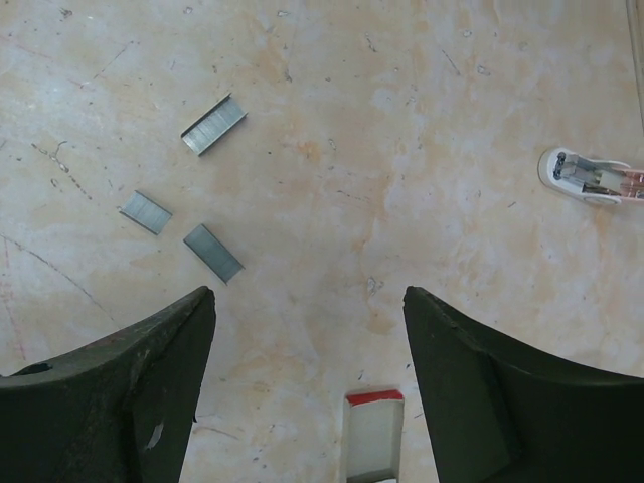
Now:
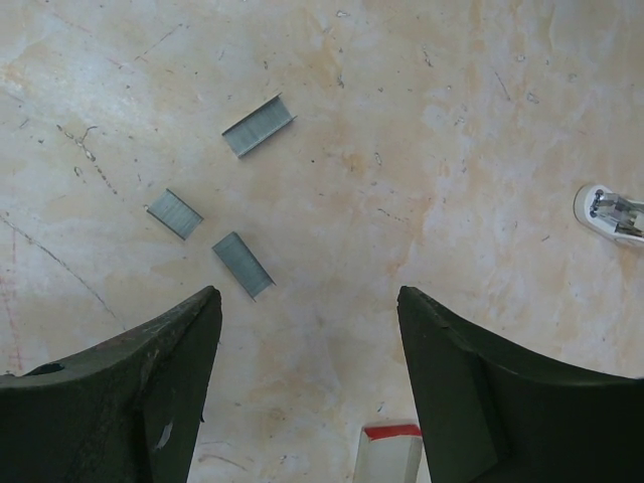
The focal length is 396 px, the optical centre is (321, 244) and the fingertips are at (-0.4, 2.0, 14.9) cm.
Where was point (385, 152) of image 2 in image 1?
[339, 137]
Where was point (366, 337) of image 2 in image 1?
[340, 311]
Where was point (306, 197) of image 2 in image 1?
[266, 186]
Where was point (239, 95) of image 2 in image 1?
[193, 99]
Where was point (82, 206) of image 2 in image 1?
[61, 213]
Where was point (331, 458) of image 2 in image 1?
[318, 424]
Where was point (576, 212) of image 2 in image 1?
[540, 177]
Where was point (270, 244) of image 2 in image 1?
[237, 232]
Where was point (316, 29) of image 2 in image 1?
[259, 30]
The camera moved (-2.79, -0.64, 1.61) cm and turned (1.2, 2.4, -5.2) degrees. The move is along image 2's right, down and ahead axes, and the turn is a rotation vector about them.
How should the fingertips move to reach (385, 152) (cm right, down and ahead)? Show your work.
In image 1: (339, 137)
Lens distortion: small
Without the rotation = (339, 137) rotated by (-1.2, -2.4, 5.2) degrees = (332, 147)
Parallax in x = 332 − 385 = -53 px
Pixels from centre = 332 − 321 = 11 px
Depth = (focal length × move right − pixels from centre × move ahead) ÷ parallax = (396 × (-2.79) − 11 × 1.61) ÷ (-53) = (-1104.84 − 17.71) ÷ (-53) = -1122.55 ÷ (-53) = 21.2 cm
Right of the camera = (x − centre x) × depth ÷ focal length = (385 − 321) × 21.2 ÷ 396 = 3.4 cm
Down from the camera = (y − centre y) × depth ÷ focal length = (152 − 244) × 21.2 ÷ 396 = -4.9 cm
Offset = (right, down, depth) − fingertips = (3.4, -4.9, 21.2) − (-0.4, 2.0, 14.9) = (3.8, -6.9, 6.3) cm
Is that point where the fingertips would close? no
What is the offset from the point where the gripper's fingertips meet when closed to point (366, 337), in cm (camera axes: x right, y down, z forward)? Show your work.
In image 1: (340, 311)
Lens distortion: small
Without the rotation = (340, 311) rotated by (-1.2, -2.4, 5.2) degrees = (317, 320)
Parallax in x = 317 − 366 = -49 px
Pixels from centre = 317 − 321 = -4 px
Depth = (focal length × move right − pixels from centre × move ahead) ÷ parallax = (396 × (-2.79) − (-4) × 1.61) ÷ (-49) = (-1104.84 − (-6.44)) ÷ (-49) = -1098.4 ÷ (-49) = 22.4 cm
Right of the camera = (x − centre x) × depth ÷ focal length = (366 − 321) × 22.4 ÷ 396 = 2.5 cm
Down from the camera = (y − centre y) × depth ÷ focal length = (337 − 244) × 22.4 ÷ 396 = 5.3 cm
Offset = (right, down, depth) − fingertips = (2.5, 5.3, 22.4) − (-0.4, 2.0, 14.9) = (2.9, 3.3, 7.5) cm
Is that point where the fingertips would close? no
